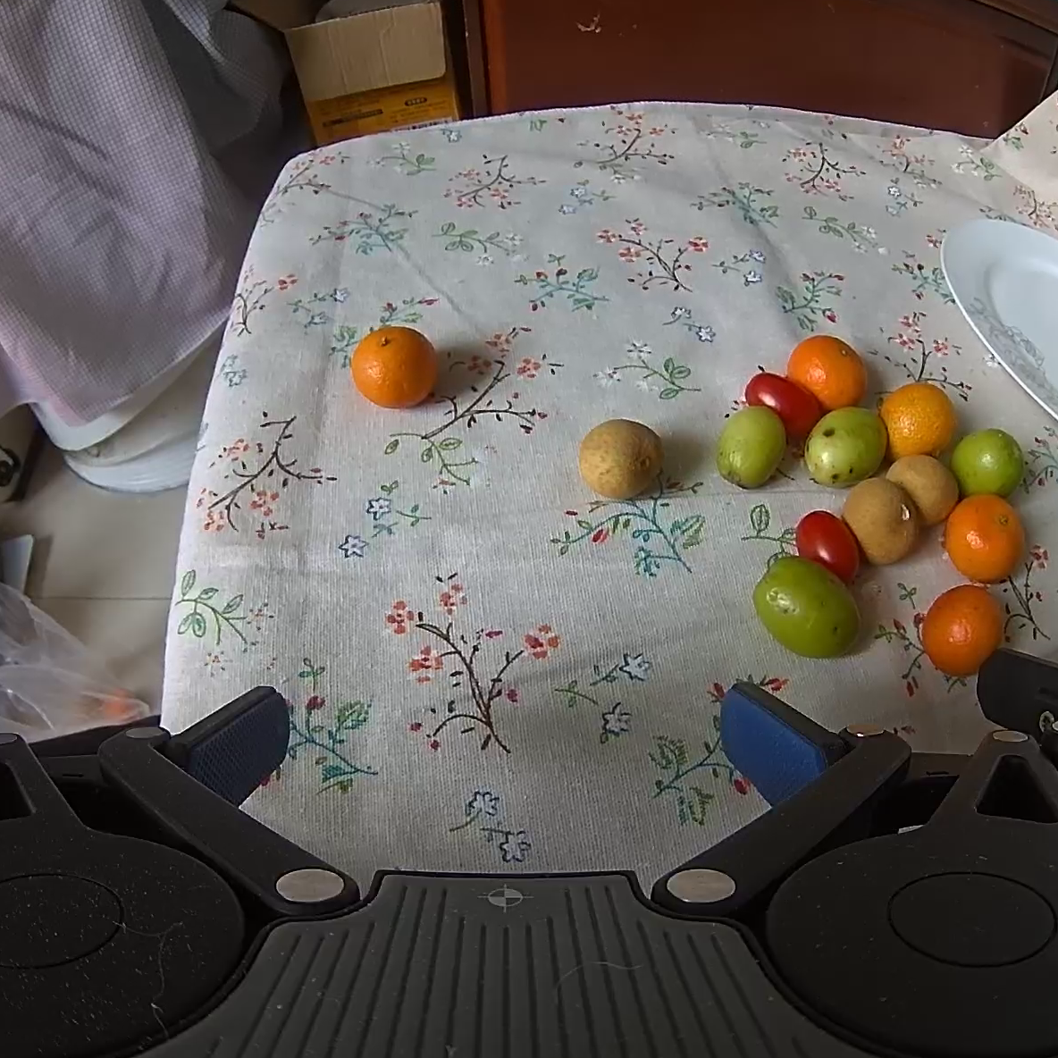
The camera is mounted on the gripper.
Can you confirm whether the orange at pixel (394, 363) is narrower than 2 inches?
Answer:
yes
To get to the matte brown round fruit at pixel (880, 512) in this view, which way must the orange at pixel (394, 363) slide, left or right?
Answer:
right
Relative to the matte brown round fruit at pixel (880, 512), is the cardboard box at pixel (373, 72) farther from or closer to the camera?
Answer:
farther
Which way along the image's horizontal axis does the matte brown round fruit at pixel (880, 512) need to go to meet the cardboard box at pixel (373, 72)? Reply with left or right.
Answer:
left
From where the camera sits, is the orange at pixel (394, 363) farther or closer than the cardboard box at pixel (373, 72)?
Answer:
closer
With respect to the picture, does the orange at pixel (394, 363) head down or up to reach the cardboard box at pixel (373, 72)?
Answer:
up
